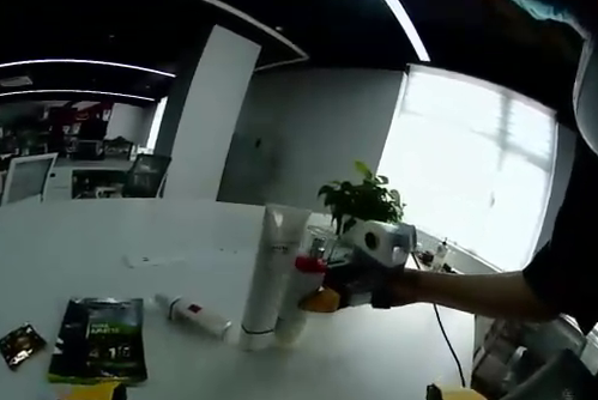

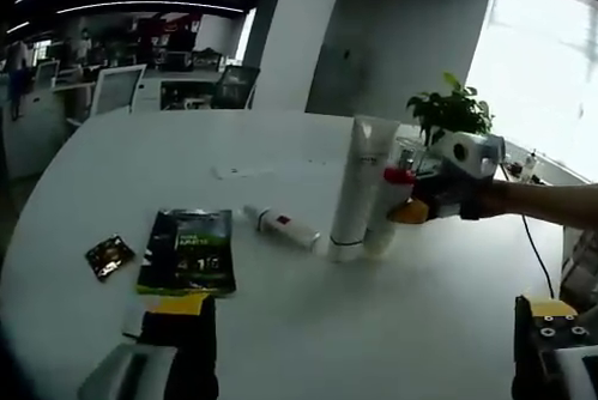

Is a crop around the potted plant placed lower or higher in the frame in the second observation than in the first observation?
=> higher
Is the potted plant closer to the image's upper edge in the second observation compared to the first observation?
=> yes
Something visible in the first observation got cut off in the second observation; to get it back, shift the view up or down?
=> up
